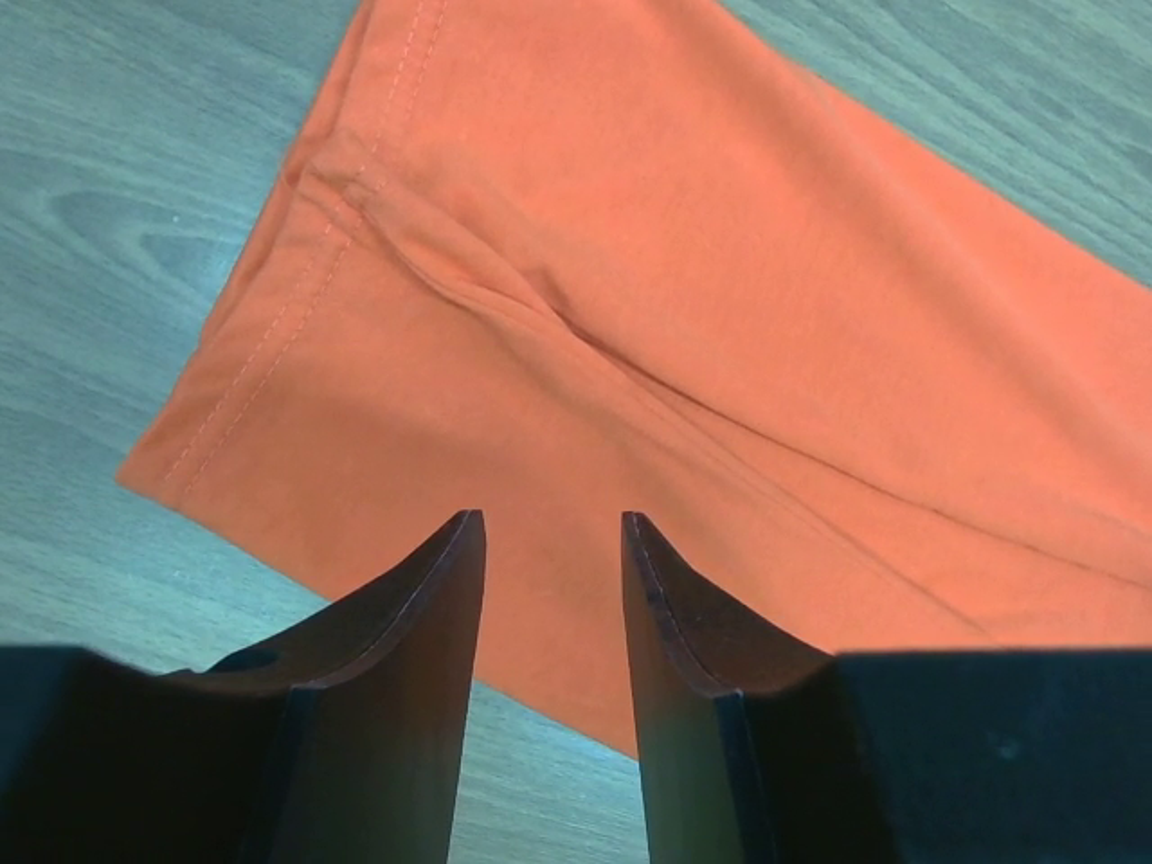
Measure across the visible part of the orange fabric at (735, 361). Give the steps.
Actual size: about 21.9 cm
Edges: (546, 712), (869, 114)
Size in pixels = sqrt((869 - 546)^2 + (712 - 114)^2) = 680 px
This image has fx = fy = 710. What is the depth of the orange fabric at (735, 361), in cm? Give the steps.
Depth = focal length * actual size / size in pixels = 710 * 21.9 / 680 = 22.9 cm
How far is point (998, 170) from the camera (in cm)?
23.8
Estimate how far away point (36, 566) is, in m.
0.195
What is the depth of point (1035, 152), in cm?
24.0
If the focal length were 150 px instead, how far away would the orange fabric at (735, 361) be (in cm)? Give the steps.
Depth = focal length * actual size / size in pixels = 150 * 21.9 / 680 = 4.8 cm
